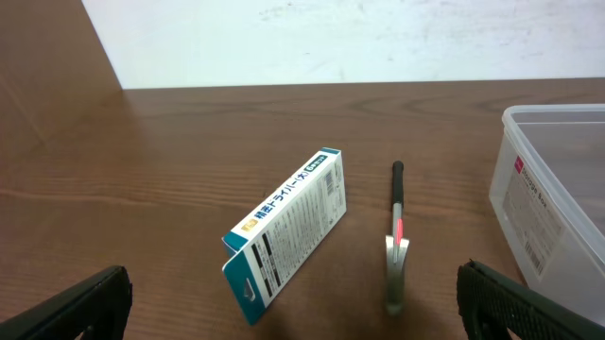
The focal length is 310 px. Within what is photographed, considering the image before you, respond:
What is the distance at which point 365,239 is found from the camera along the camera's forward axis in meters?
0.299

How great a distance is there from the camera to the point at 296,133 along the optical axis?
0.468m

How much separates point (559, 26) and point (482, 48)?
0.110 meters

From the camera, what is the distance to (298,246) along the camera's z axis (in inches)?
10.40

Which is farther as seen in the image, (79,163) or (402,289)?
(79,163)

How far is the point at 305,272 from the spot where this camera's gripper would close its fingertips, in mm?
190

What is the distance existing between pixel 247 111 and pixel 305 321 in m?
0.389

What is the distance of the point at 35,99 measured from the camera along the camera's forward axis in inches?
20.00

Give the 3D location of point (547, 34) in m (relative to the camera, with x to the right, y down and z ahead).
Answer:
(0.397, -0.222, 0.496)

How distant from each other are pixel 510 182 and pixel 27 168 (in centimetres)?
62.9

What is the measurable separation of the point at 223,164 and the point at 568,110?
1.238 feet

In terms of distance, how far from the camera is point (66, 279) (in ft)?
0.963

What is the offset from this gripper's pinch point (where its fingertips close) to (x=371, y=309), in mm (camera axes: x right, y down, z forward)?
(54, 77, 149)

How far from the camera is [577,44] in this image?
50.0cm

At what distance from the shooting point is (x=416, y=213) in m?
0.320

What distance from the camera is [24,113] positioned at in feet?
1.609

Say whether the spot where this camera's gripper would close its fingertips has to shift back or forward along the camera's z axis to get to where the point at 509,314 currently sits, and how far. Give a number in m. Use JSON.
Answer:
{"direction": "back", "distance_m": 0.023}

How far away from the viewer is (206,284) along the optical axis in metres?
0.276

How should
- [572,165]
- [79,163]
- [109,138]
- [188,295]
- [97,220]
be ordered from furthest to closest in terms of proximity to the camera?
[109,138] > [79,163] > [97,220] > [572,165] > [188,295]

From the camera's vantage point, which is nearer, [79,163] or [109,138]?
[79,163]

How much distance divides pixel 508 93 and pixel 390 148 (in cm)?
26.0

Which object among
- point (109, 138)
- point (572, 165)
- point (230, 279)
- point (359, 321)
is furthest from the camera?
point (109, 138)

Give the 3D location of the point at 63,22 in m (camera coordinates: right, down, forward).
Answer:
(-0.437, -0.269, 0.550)

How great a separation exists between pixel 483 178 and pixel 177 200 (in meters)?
0.362

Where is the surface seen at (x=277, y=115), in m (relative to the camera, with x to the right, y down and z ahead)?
(-0.046, -0.092, 0.519)

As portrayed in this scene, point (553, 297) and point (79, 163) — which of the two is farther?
point (79, 163)

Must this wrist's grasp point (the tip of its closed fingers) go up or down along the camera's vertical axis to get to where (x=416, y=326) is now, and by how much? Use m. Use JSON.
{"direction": "down", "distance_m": 0.084}
